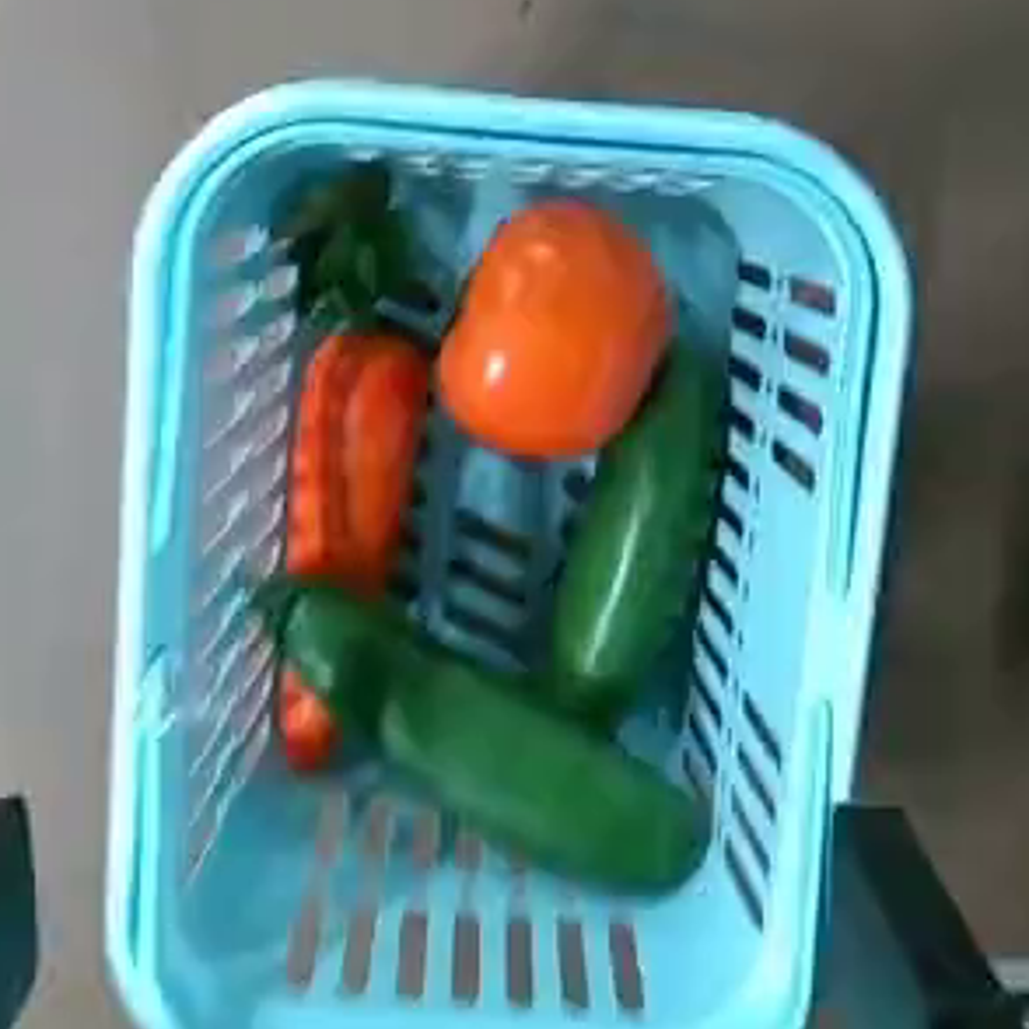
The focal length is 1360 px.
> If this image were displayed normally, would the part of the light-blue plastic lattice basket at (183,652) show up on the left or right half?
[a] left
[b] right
a
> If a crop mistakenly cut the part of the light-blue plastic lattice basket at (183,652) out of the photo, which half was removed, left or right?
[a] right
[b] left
b
